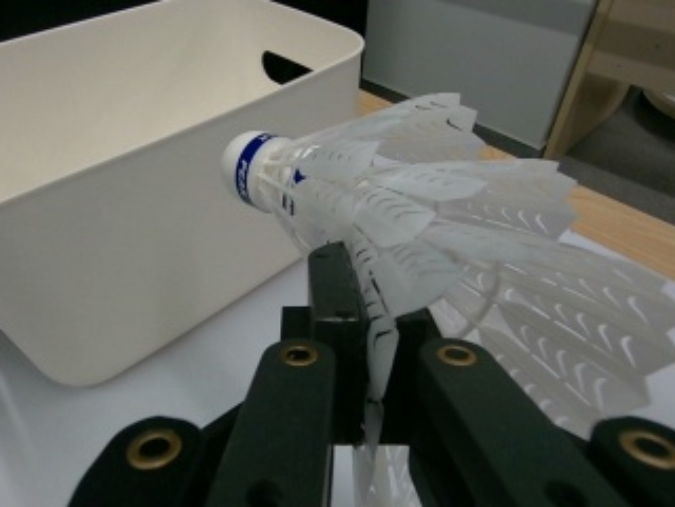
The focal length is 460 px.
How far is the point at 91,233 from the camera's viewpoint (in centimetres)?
20.3

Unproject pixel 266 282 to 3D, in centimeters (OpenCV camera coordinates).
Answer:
(-5.2, 2.1, 33.5)

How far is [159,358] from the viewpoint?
0.289 metres

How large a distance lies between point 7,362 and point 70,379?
0.212 ft

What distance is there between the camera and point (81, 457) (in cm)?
24.3

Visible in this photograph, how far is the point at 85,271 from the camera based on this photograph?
21.2 cm

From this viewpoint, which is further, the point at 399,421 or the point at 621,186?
the point at 621,186

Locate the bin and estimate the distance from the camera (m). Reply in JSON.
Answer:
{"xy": [74, 243], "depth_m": 0.200}

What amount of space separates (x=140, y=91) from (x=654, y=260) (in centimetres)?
43.6

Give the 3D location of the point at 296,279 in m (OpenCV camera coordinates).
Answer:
(-0.031, 0.019, 0.338)

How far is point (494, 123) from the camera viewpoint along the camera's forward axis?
4.893 ft

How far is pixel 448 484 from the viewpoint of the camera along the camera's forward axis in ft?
0.205

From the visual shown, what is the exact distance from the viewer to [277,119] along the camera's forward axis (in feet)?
0.804

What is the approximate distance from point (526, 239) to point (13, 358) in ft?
1.037

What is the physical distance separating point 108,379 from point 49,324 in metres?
0.066

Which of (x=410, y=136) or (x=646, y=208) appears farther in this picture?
(x=646, y=208)

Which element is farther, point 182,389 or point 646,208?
point 646,208

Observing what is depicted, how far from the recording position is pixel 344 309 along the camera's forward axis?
8.1 cm

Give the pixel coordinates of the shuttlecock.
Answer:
(412, 212)
